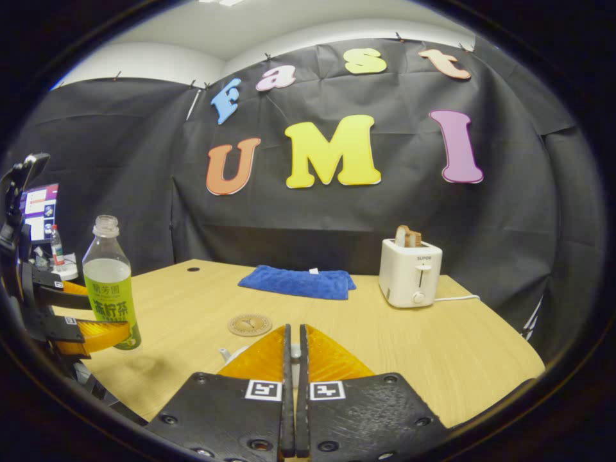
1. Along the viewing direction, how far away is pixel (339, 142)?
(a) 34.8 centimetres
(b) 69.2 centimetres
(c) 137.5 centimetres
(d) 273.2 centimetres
(b)
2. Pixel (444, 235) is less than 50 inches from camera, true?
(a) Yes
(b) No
(a)
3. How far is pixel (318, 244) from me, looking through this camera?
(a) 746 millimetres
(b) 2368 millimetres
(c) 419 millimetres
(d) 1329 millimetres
(a)
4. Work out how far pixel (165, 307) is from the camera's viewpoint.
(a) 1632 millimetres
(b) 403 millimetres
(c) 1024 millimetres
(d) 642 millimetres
(b)
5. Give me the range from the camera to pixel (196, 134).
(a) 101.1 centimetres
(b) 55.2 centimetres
(a)
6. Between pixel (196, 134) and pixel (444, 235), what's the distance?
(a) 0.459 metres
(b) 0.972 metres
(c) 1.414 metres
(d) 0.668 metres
(c)
